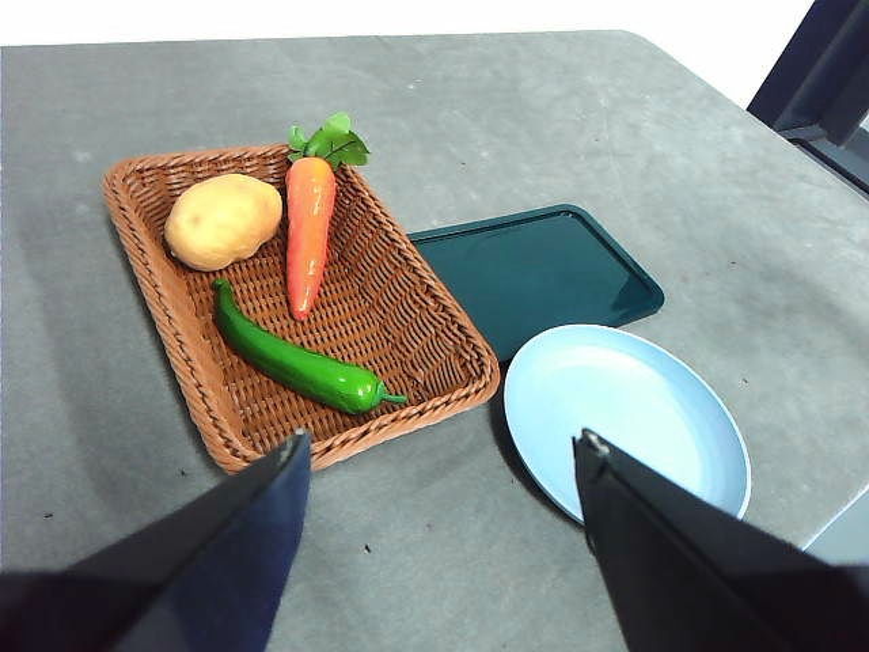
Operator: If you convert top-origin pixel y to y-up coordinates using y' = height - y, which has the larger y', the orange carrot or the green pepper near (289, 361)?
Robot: the orange carrot
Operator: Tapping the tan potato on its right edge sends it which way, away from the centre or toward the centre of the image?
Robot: away from the centre
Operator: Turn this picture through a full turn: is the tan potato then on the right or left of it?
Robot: left
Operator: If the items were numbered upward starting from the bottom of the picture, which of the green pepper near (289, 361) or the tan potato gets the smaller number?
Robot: the green pepper
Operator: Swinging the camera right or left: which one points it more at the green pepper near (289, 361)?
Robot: left
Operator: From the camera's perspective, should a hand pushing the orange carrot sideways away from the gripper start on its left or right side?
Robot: right
